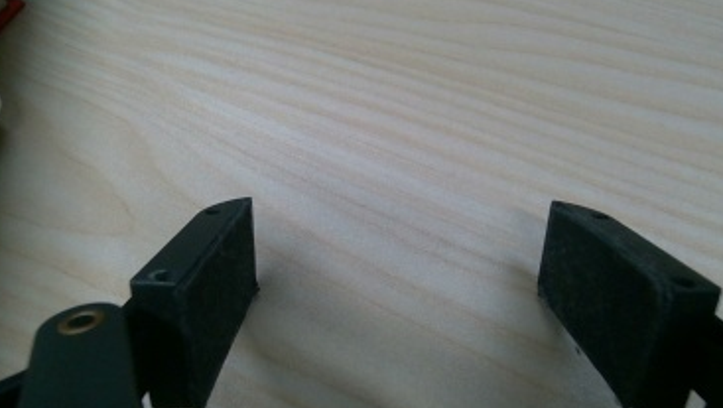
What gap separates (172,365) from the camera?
0.064 metres

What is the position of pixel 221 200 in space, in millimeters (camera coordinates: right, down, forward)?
(-38, -1, 117)

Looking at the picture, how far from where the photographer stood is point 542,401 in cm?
9.4

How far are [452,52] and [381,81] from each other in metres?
0.028

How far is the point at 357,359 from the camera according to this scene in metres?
0.097

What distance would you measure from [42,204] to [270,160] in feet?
0.207

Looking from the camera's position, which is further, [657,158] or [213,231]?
[657,158]

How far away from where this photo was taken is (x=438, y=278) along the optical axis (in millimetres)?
106

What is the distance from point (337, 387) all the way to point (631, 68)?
136 mm

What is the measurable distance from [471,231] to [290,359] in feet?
0.181

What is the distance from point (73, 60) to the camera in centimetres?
14.2

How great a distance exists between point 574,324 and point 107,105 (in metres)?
0.141

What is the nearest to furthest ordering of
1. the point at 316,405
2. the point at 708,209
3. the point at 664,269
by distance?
the point at 664,269, the point at 316,405, the point at 708,209

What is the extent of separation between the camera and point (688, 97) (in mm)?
136

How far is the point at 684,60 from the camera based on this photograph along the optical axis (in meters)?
0.144

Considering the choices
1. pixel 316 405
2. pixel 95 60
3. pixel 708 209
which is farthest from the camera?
pixel 95 60

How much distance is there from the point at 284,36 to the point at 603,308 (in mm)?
127

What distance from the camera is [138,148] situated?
0.408 ft

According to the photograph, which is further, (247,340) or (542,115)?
(542,115)

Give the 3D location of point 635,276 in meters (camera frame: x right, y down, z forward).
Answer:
(0.041, 0.011, 0.065)

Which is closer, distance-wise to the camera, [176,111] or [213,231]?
[213,231]

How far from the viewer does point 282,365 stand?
96mm

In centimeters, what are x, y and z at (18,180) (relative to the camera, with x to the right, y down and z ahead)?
(-9.7, -0.7, 11.9)
